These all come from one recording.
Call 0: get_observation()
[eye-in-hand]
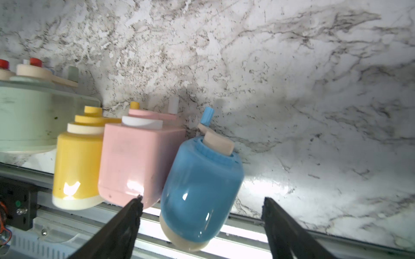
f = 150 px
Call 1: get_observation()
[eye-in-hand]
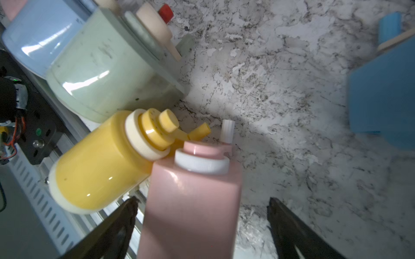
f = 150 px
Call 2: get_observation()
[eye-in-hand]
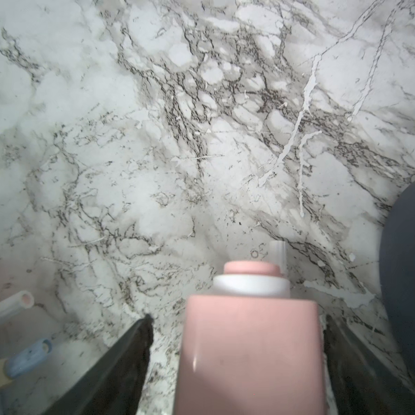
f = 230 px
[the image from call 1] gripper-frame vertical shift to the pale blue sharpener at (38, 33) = 0.096 m up
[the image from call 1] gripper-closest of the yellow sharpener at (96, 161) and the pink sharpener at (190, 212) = the pink sharpener
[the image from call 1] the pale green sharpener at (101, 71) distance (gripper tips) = 0.101 m
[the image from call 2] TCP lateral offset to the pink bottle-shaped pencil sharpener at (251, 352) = 0.004 m to the right
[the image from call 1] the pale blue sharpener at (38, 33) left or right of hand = left
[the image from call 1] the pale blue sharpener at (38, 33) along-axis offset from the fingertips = 0.055 m
